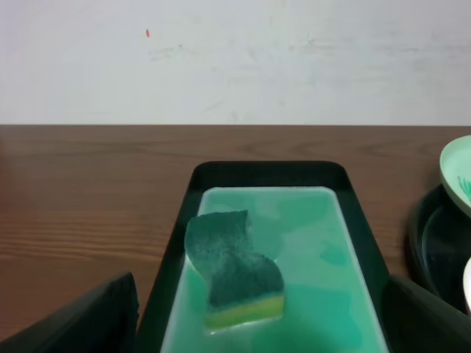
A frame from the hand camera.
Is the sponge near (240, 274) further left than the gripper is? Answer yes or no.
Yes.
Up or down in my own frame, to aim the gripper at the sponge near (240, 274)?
Down.
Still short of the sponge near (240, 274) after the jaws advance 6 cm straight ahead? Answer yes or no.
Yes.
